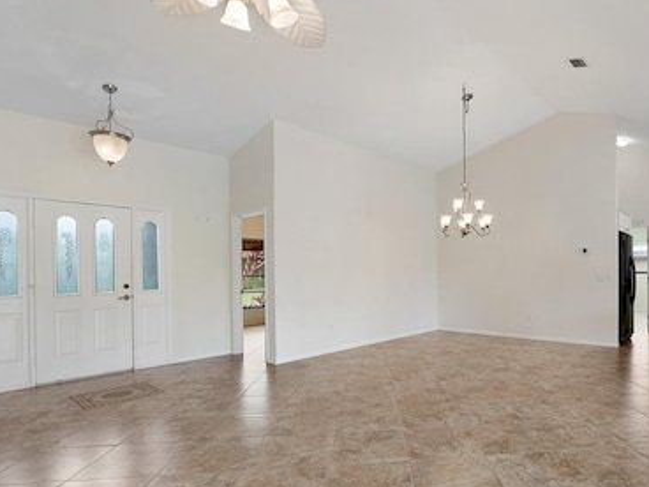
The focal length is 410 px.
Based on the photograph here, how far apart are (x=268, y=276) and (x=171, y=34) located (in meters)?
2.85

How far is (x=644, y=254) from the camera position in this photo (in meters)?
7.26

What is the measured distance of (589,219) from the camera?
19.1 ft

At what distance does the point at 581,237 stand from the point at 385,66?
4.06m

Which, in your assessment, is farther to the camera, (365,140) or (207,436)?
(365,140)

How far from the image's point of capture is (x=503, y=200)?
7.10 metres

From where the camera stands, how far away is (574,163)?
6.05 metres

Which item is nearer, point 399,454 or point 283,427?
point 399,454

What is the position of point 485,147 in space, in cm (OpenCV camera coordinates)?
(308, -179, 738)

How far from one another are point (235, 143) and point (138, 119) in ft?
4.05

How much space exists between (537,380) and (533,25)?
3607mm

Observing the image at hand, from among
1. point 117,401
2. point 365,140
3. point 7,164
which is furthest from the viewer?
point 365,140

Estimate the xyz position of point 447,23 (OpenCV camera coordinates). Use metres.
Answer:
(1.23, -2.09, 3.96)

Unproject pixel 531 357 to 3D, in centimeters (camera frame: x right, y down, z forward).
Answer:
(293, 160, 518)

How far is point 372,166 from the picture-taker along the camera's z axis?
718 cm

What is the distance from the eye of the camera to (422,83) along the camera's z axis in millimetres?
5142

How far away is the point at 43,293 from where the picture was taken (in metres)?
5.53

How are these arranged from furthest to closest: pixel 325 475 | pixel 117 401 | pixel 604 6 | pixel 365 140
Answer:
pixel 365 140 > pixel 117 401 > pixel 604 6 > pixel 325 475

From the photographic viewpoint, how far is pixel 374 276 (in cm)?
705

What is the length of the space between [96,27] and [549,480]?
194 inches

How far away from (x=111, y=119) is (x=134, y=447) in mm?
3790

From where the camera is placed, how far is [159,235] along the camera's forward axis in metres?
6.38
